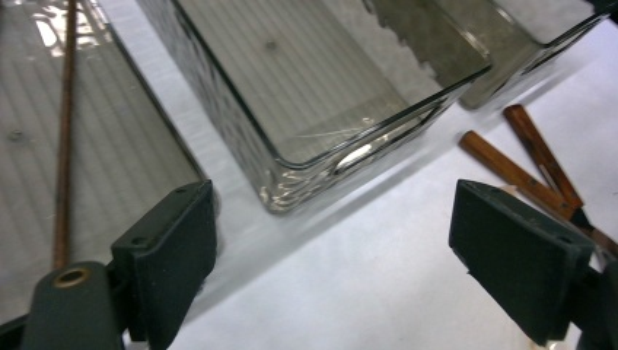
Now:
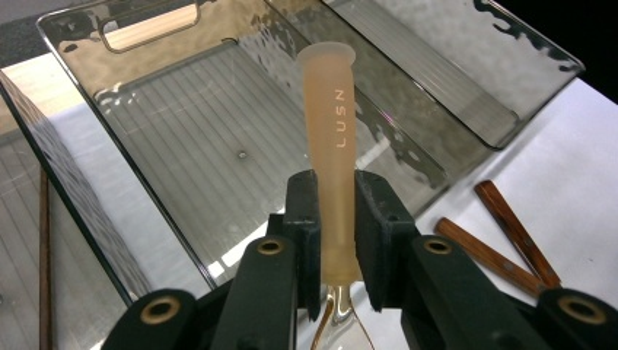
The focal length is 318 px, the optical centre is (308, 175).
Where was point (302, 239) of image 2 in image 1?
on the gripper
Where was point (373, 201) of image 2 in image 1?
on the gripper
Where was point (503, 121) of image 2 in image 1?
hidden
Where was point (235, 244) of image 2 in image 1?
hidden
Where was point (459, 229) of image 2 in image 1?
[486, 144]
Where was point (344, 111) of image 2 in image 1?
moved
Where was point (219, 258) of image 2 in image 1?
hidden
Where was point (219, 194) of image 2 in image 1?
[245, 77]
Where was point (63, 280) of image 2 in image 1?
[83, 130]
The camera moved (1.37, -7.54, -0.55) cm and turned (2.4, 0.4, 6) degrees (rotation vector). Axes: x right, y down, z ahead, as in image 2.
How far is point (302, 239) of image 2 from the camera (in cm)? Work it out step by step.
In image 1: it moves with the camera, so can't triangulate
Depth by eye ≈ 7.3 cm
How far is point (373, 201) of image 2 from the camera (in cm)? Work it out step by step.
In image 1: it moves with the camera, so can't triangulate
Depth by eye ≈ 7.9 cm
